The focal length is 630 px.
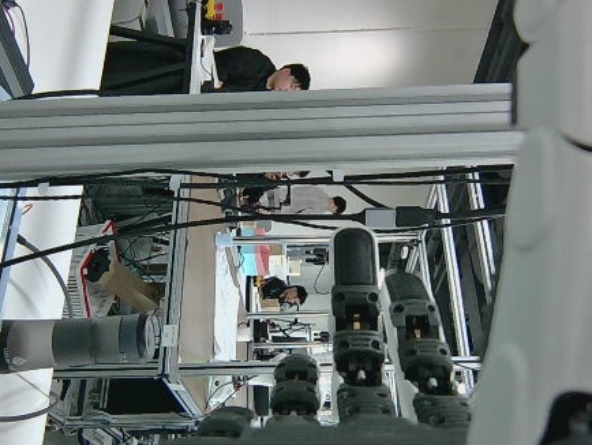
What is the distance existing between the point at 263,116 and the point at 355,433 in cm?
40.7

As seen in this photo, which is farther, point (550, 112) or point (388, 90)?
point (388, 90)

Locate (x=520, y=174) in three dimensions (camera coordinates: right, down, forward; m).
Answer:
(0.031, -0.007, 0.088)

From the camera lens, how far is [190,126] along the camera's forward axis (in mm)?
496

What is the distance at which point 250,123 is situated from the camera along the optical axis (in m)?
0.495

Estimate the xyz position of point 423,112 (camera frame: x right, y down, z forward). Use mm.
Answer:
(99, -85, 496)

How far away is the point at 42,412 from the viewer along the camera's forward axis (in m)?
0.987

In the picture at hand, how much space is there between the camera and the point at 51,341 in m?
0.911

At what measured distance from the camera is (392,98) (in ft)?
1.662

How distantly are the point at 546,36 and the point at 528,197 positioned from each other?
23mm

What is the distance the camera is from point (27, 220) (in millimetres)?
1046

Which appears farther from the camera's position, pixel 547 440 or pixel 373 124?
pixel 373 124

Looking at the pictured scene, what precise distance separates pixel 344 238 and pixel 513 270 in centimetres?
14.9

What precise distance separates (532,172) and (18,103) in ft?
1.656

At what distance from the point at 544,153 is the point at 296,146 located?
0.409m

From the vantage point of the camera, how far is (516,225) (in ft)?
0.283

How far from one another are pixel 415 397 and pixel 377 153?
0.319 metres

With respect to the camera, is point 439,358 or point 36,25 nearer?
point 439,358

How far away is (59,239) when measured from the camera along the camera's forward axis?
1177 millimetres

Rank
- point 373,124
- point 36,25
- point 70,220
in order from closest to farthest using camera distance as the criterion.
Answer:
point 373,124
point 36,25
point 70,220

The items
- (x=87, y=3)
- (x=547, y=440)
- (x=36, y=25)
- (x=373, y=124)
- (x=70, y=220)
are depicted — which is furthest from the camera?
(x=87, y=3)

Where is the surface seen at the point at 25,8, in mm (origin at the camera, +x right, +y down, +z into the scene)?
(-452, -356, 1074)

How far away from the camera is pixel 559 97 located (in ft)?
0.277
